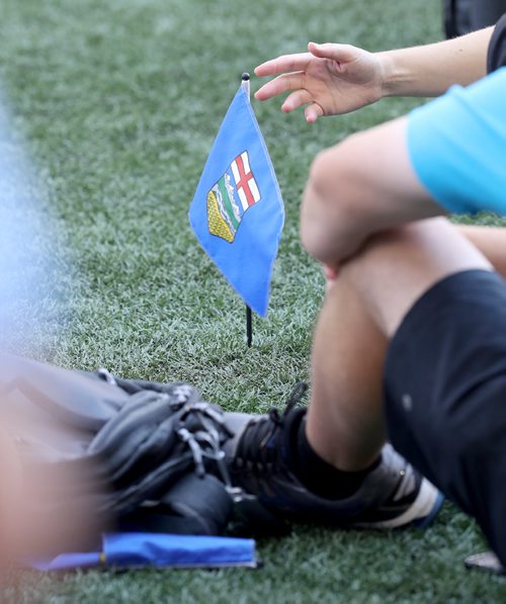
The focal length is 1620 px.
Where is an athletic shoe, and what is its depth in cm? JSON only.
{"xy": [298, 502], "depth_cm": 196.2}
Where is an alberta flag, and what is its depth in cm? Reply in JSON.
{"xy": [240, 205], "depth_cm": 223.8}
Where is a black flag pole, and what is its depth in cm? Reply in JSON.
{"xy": [249, 313], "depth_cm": 231.3}
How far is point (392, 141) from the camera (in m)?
1.646
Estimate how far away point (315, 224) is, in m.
1.746
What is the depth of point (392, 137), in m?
1.650
